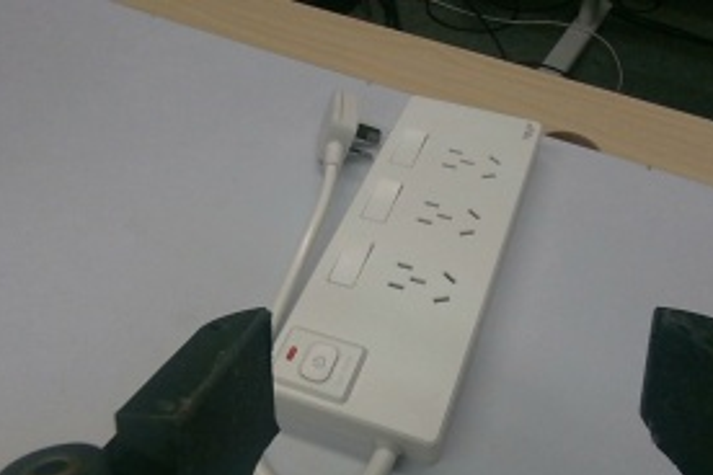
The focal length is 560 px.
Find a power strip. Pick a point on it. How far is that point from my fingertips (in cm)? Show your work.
Where the fingertips would meet: pixel (451, 341), depth ≈ 11.2 cm
Power strip: pixel (378, 329), depth ≈ 26.2 cm
Ahead = object depth - fingertip depth = 26.2 - 11.2 = 15.0 cm
Right of the fingertips ≈ -2.2 cm
Down from the fingertips ≈ 0.3 cm
Distance = √(ahead² + right² + down²) = √(15.0² + (-2.2)² + 0.3²) = 15.2 cm
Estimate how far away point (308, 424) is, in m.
0.254
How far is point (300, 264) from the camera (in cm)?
29.6
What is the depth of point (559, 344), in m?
0.286
